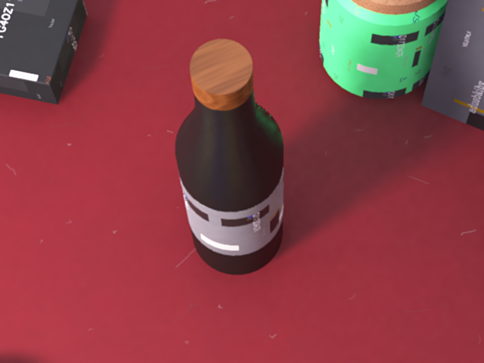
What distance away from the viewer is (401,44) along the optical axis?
71.7 centimetres

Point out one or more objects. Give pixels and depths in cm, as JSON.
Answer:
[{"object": "bottle", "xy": [231, 163], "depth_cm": 60.0}]

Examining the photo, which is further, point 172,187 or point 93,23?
point 93,23

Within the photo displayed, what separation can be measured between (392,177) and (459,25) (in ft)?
0.427

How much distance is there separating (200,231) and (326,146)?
132 millimetres

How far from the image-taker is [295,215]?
0.762m

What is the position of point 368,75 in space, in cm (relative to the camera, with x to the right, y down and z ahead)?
(8.4, -7.0, 75.7)

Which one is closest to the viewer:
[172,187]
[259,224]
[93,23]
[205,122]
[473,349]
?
[205,122]

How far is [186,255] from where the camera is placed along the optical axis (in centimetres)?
75.4

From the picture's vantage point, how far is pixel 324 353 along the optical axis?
72.6 centimetres

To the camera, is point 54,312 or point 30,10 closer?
point 54,312

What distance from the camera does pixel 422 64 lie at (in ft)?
2.487

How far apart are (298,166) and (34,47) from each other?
7.76 inches

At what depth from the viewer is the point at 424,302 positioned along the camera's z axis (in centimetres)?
73.7

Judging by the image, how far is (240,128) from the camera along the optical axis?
0.579 meters

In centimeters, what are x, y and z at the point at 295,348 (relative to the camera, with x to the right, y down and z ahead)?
(3.4, 10.6, 72.8)

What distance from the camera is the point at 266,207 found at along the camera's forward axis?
2.151ft
